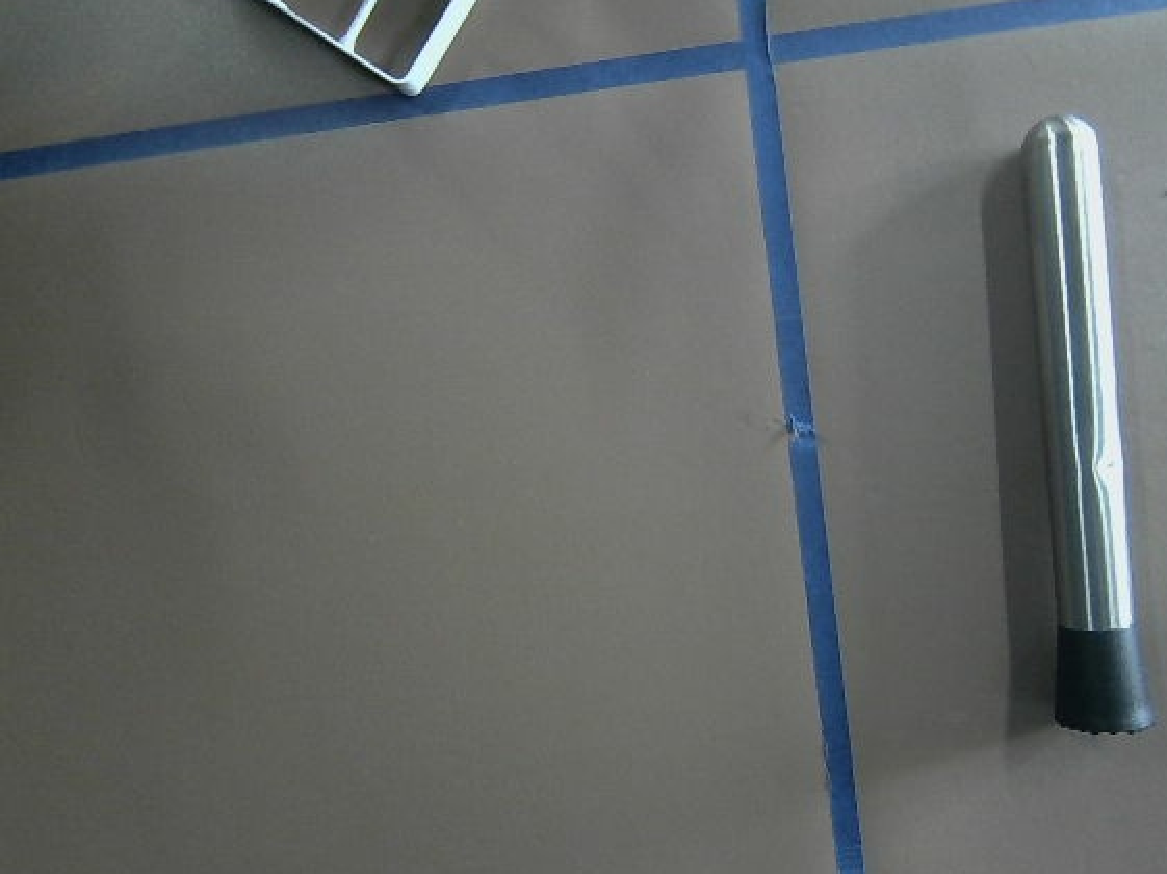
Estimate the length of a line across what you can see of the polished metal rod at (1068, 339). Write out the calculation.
True span ≈ 20.7 cm
Edge pixels: (1047, 120), (1106, 731)
Span in pixels = sqrt((1106 - 1047)^2 + (731 - 120)^2) = 614 px
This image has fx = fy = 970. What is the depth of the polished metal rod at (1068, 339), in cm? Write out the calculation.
Depth = focal length * true span / span in pixels = 970 * 20.7 / 614 = 32.7 cm
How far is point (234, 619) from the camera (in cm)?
36.5
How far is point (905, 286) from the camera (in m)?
0.34
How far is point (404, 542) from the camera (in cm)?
35.9
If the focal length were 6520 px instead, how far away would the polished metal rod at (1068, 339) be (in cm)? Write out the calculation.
Depth = focal length * true span / span in pixels = 6520 * 20.7 / 614 = 219.8 cm
